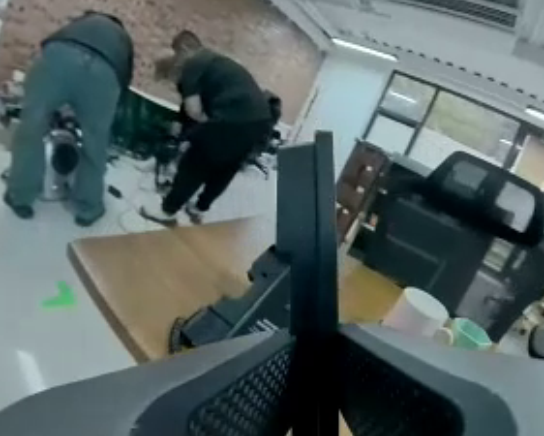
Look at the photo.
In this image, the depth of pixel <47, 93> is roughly 1016 mm.
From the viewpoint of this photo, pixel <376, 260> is 776 mm away.
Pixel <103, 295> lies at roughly 337 mm from the camera.
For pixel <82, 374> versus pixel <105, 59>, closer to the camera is pixel <82, 374>.
